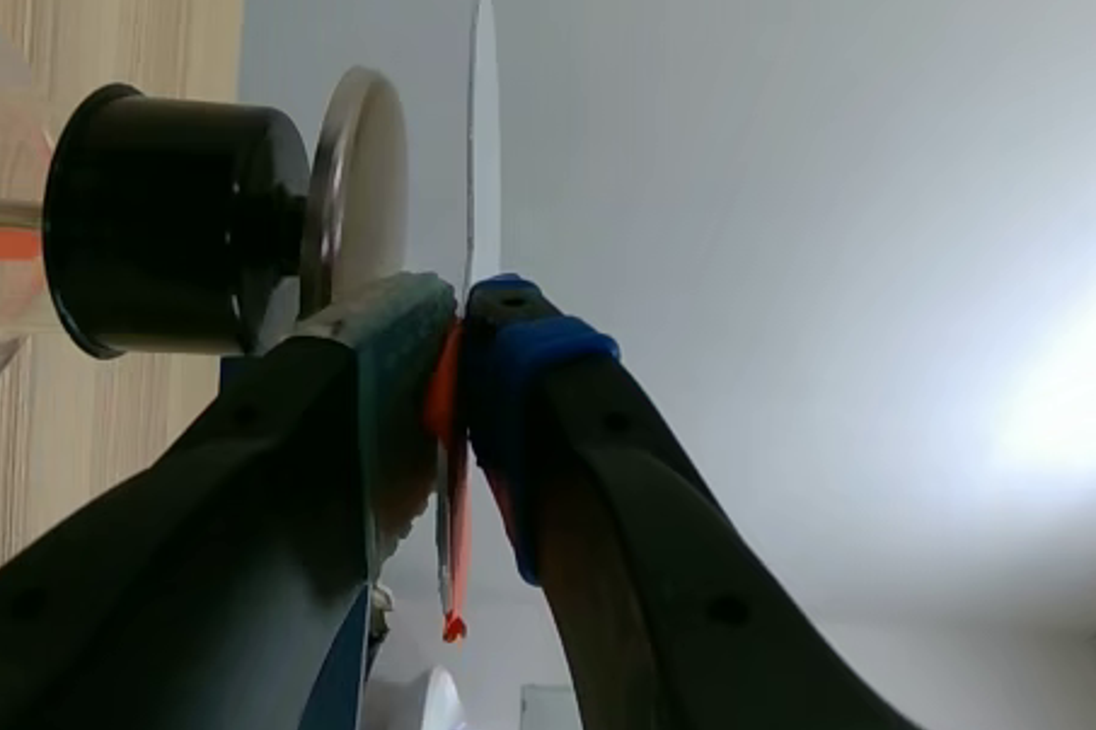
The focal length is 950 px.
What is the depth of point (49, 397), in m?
0.341
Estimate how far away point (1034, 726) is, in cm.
238.4
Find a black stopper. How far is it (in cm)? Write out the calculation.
Location: (172, 235)
Opposite edges: (162, 352), (184, 102)
Span in the image = √((184 − 162)² + (352 − 102)²) = 251 px
Real span ≈ 3.5 cm
Depth = focal length × real span ÷ span in the image = 950 × 3.5 ÷ 251 = 13.2 cm
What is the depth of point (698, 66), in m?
1.091
